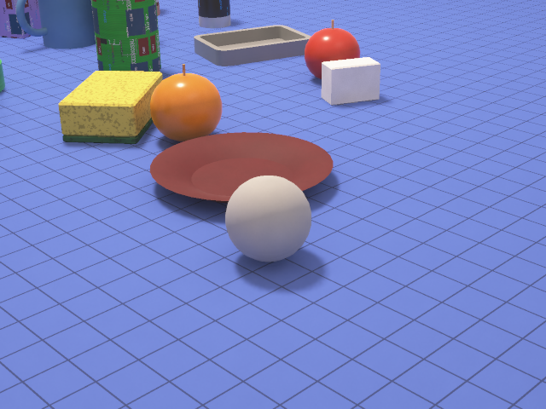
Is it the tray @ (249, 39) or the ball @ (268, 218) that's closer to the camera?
the ball

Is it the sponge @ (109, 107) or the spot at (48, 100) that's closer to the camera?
the sponge @ (109, 107)

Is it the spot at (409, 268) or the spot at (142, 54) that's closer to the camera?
the spot at (409, 268)

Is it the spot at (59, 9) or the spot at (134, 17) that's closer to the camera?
the spot at (134, 17)

